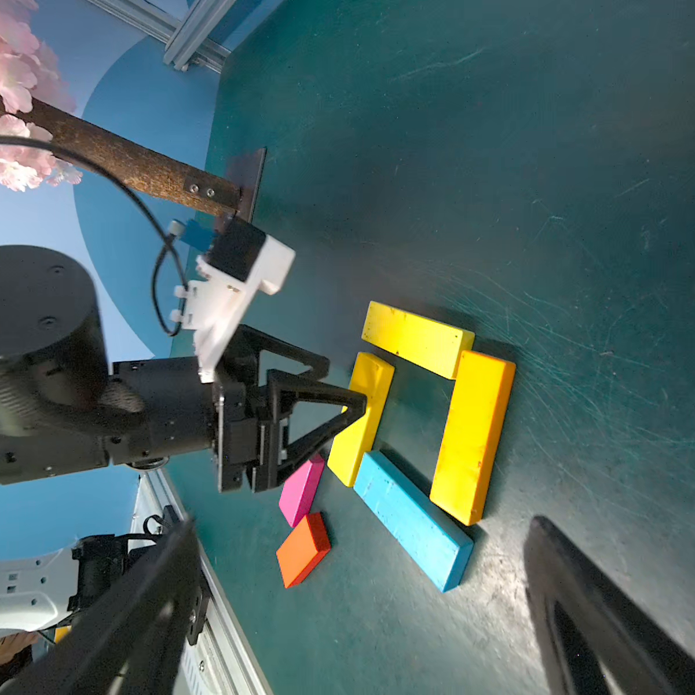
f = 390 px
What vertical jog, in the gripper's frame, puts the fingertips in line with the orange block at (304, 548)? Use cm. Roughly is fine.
down 21 centimetres
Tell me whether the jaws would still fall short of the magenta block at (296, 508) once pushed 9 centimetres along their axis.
yes
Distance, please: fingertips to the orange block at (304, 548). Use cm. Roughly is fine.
around 26 centimetres
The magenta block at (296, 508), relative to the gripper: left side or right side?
left
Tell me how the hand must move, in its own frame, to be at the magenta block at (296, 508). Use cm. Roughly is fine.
left 5 centimetres, down 19 centimetres, forward 18 centimetres
